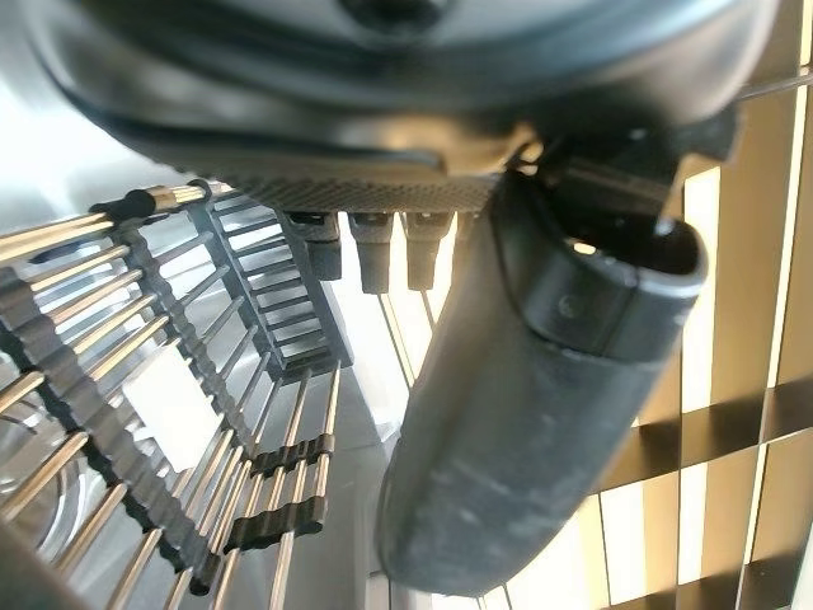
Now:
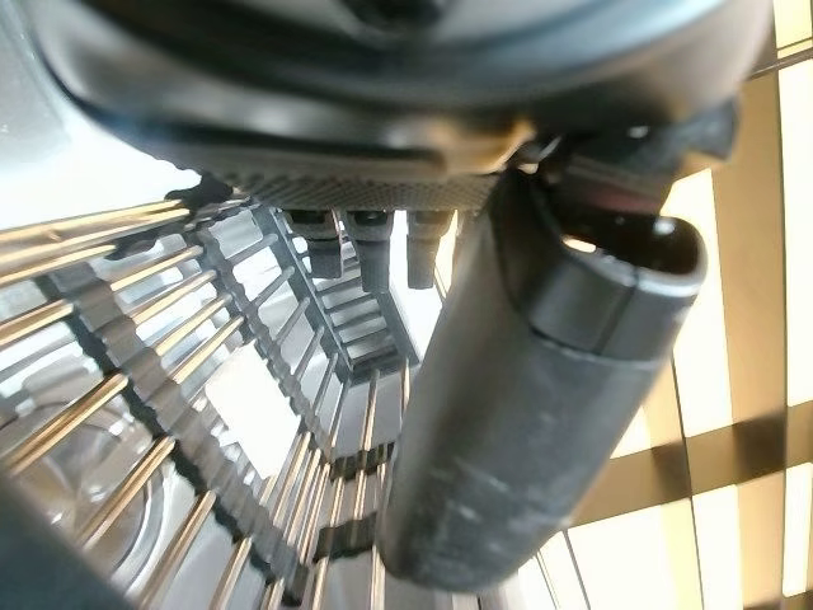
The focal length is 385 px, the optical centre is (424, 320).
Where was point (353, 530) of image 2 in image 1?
[266, 521]
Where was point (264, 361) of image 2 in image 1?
[187, 360]
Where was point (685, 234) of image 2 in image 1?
on the gripper
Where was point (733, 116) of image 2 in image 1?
on the gripper
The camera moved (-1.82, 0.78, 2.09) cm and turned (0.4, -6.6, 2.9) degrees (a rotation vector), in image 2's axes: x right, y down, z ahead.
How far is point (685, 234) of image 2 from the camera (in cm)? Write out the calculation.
Match in image 1: it moves with the camera, so can't triangulate
Depth by eye ≈ 5.8 cm
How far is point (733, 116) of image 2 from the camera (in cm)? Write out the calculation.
Match in image 1: it moves with the camera, so can't triangulate
Depth by eye ≈ 5.2 cm
